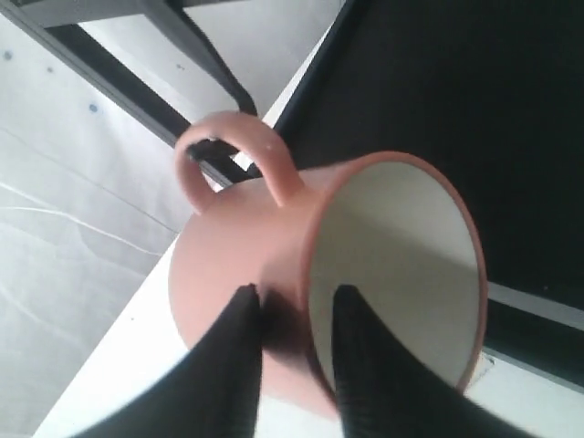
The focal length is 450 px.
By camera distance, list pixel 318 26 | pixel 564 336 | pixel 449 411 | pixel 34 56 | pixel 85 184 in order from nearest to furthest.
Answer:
1. pixel 449 411
2. pixel 564 336
3. pixel 34 56
4. pixel 85 184
5. pixel 318 26

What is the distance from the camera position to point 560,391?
29.5 cm

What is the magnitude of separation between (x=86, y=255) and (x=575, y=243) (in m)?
0.602

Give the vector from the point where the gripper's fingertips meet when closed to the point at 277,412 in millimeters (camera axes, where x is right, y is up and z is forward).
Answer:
(-13, -157, 280)

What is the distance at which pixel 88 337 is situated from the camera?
0.665 m

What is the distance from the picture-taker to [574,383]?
279 mm

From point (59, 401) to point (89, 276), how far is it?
0.161 m

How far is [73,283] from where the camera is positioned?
2.051ft

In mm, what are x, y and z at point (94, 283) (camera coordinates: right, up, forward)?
(-279, -121, 645)

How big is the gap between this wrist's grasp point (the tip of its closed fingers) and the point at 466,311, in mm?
67

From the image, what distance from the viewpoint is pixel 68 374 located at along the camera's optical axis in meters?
0.665

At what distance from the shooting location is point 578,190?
0.573 feet

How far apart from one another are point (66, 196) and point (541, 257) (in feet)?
1.847

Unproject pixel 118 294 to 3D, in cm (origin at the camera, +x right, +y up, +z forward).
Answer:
(-25.6, -14.2, 67.2)

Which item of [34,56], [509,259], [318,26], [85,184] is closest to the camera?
[509,259]

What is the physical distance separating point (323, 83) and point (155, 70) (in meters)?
0.393

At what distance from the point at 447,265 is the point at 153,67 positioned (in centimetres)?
52.7

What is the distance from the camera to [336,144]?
0.246 m

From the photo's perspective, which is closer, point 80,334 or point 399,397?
point 399,397

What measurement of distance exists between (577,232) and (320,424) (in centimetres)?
28.0

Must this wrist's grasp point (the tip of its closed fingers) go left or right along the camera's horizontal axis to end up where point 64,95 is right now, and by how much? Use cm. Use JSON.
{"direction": "left", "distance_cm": 27.3}

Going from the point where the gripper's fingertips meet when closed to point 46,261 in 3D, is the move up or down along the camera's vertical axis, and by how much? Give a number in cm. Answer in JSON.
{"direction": "down", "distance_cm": 5.0}

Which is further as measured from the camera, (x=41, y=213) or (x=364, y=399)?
(x=41, y=213)

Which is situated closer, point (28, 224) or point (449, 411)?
point (449, 411)

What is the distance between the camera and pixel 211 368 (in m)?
0.078

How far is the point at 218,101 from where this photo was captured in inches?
26.10

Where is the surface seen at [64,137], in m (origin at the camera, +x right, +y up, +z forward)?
(-0.278, 0.076, 0.558)
